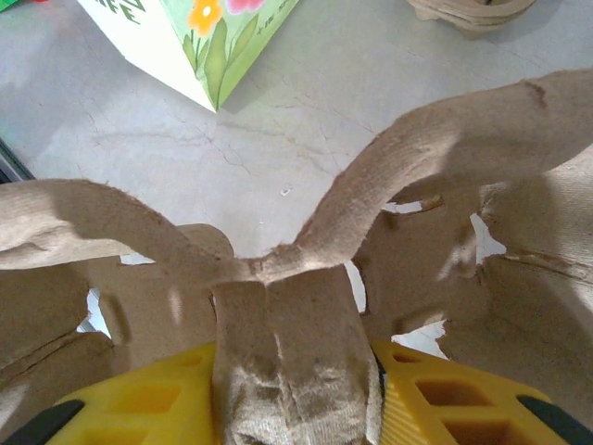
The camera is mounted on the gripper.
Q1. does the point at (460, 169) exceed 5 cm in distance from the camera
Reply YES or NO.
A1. YES

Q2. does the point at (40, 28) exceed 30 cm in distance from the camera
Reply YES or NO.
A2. YES

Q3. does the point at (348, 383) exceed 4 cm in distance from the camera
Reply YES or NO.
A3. YES

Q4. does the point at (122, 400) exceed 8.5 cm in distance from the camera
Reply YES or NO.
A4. NO

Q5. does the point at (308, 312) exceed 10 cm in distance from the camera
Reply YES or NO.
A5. NO

